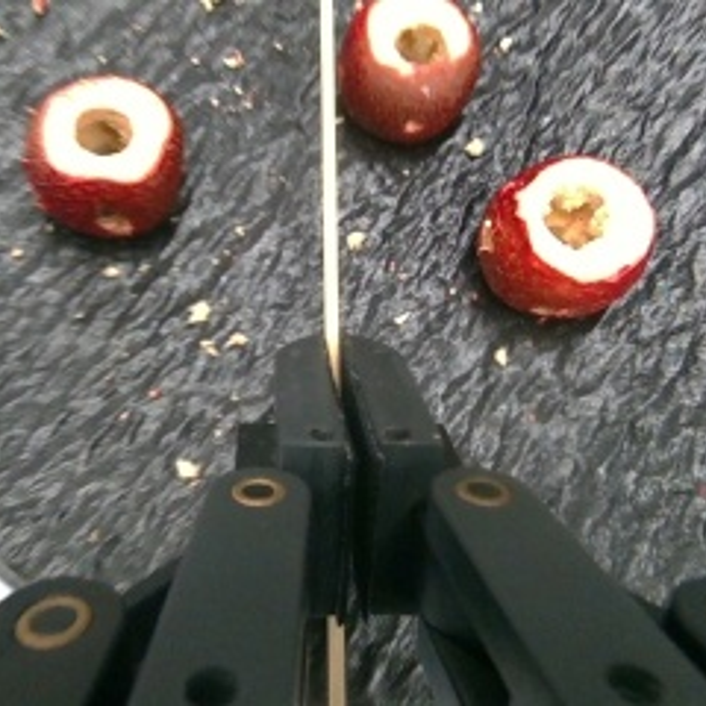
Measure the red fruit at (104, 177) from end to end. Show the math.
Real size ≈ 3.0 cm
Opposite edges: (104, 77), (104, 236)
Size in the image = 236 - 77 = 159 px
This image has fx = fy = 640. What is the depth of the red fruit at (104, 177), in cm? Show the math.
Distance = focal length × real size / size in the image = 640 × 3.0 / 159 = 12.1 cm
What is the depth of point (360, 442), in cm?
8.2
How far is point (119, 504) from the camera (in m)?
0.115
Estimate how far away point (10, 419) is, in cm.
11.8
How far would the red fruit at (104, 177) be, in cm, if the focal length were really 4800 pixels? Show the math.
Distance = focal length × real size / size in the image = 4800 × 3.0 / 159 = 90.6 cm
